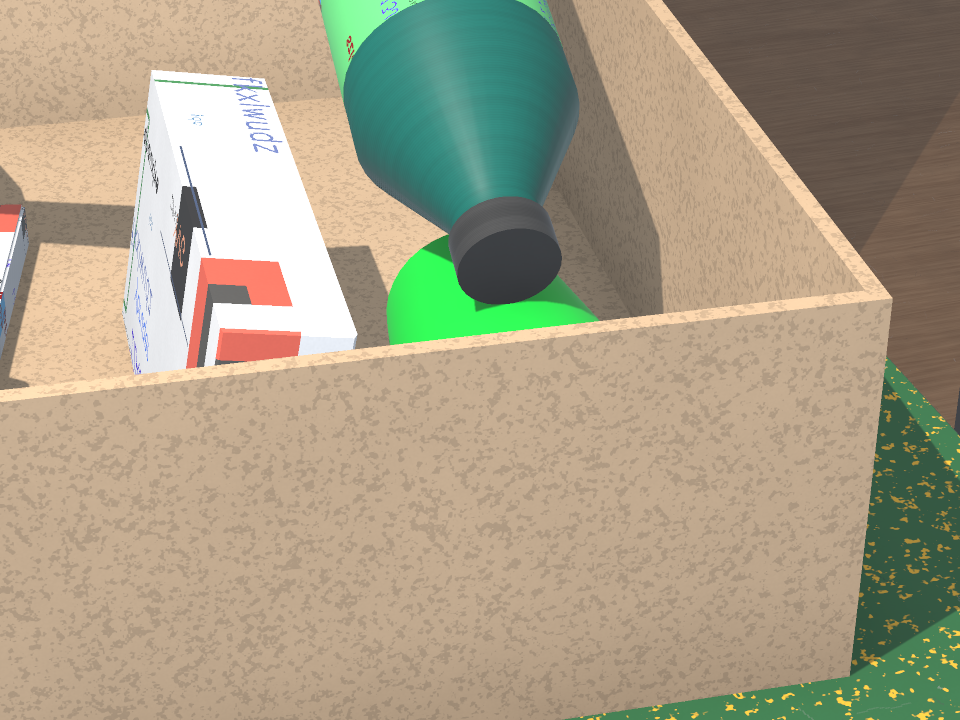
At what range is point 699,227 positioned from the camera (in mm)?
698

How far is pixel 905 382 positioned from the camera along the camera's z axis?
758 millimetres

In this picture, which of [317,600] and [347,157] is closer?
[317,600]

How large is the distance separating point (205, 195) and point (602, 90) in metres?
0.184

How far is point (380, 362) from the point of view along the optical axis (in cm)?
54.0

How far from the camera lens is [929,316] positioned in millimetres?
2211

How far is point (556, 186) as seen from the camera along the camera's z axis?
87.2 centimetres

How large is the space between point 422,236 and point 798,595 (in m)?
0.275

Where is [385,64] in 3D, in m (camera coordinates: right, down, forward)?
(-0.027, -0.085, 0.657)

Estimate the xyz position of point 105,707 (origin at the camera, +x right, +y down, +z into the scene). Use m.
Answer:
(-0.094, 0.088, 0.574)

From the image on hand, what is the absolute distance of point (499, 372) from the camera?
55.0 cm

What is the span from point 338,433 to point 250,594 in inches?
1.98

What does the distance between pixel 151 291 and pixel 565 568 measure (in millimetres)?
194

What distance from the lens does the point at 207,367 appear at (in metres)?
0.536

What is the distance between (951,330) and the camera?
2188mm

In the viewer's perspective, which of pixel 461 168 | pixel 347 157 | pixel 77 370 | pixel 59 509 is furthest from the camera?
pixel 347 157

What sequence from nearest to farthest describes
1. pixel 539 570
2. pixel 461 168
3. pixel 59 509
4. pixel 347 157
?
pixel 59 509, pixel 539 570, pixel 461 168, pixel 347 157

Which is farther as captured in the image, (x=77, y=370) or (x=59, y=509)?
(x=77, y=370)

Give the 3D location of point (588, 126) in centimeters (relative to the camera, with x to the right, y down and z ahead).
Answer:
(3.9, -8.3, 81.5)

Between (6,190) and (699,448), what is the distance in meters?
0.385

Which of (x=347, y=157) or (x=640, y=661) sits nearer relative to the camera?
(x=640, y=661)

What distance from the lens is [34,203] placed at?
0.858 m

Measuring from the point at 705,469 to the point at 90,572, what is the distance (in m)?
0.156
